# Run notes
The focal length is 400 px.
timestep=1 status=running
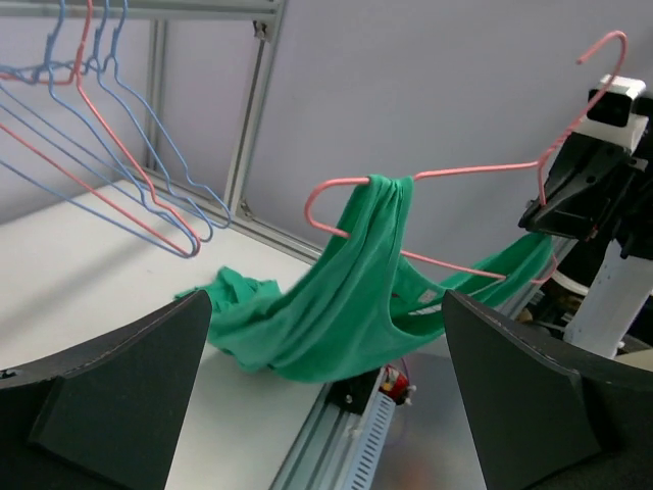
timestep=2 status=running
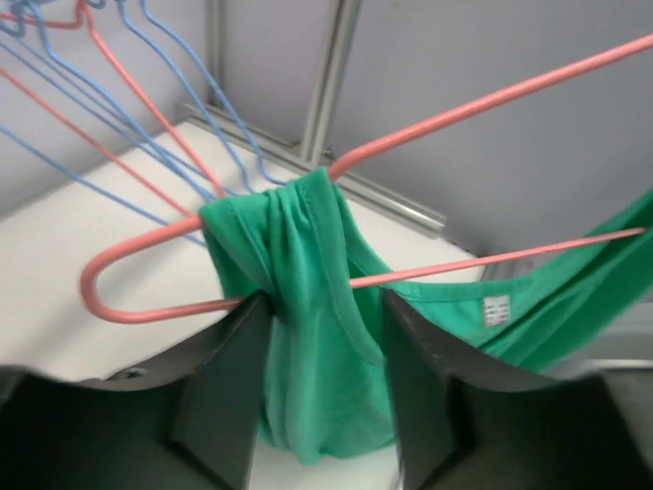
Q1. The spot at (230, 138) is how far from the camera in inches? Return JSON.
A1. {"estimate_in": 34.1}

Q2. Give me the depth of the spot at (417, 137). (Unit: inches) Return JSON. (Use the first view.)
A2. {"estimate_in": 32.7}

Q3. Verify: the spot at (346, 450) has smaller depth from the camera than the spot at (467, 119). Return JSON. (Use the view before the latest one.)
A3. {"estimate": true}

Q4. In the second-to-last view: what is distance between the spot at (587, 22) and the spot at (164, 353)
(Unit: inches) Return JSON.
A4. {"estimate_in": 32.3}

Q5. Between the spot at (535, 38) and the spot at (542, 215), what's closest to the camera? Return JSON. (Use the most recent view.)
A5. {"estimate": "spot at (535, 38)"}

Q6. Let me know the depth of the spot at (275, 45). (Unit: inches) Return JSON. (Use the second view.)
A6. {"estimate_in": 31.6}

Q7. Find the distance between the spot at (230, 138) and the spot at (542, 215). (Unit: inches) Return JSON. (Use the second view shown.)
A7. {"estimate_in": 25.5}

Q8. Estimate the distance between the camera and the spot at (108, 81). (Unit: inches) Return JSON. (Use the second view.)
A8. {"estimate_in": 27.3}

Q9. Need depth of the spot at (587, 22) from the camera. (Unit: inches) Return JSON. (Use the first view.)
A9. {"estimate_in": 25.6}

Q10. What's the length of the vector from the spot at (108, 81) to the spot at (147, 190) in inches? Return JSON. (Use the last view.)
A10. {"estimate_in": 7.8}

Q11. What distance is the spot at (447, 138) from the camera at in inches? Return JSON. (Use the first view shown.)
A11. {"estimate_in": 32.0}

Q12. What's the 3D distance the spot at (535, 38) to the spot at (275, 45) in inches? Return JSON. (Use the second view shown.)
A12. {"estimate_in": 18.9}

